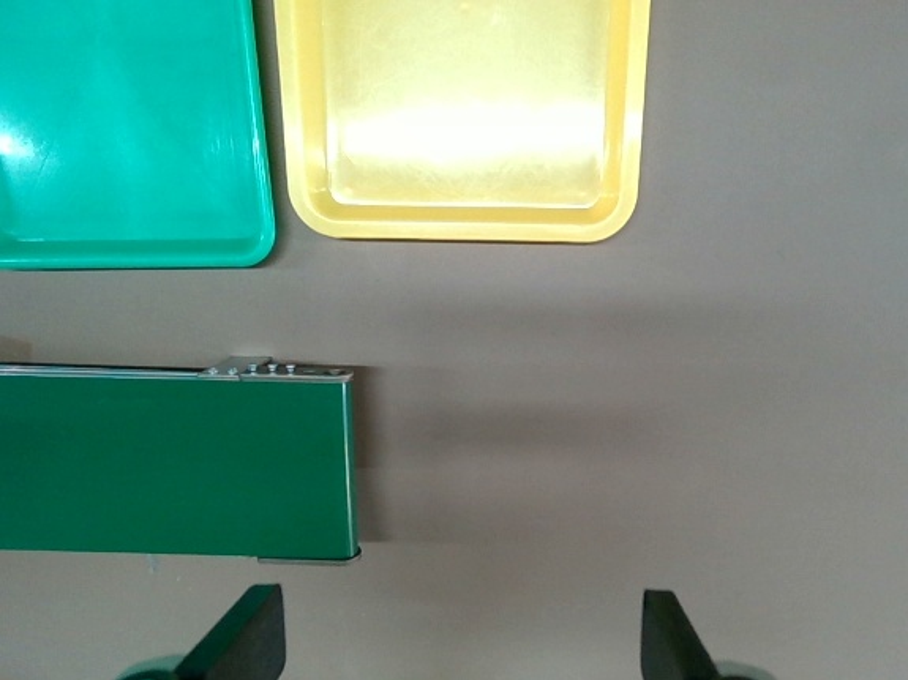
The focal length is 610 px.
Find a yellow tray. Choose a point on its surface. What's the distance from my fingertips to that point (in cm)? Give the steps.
Where the fingertips would meet: at (468, 603), depth ≈ 16.4 cm
Yellow tray: at (447, 119), depth ≈ 47.1 cm
Forward = object depth - fingertip depth = 47.1 - 16.4 = 30.7 cm
Right of the fingertips ≈ -3.7 cm
Down from the fingertips ≈ -26.3 cm
Total distance = sqrt(forward^2 + right^2 + down^2) = sqrt(30.7^2 + (-3.7)^2 + (-26.3)^2) = 40.6 cm
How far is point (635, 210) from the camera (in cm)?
48.7
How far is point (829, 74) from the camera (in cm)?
46.0
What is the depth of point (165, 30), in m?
0.456
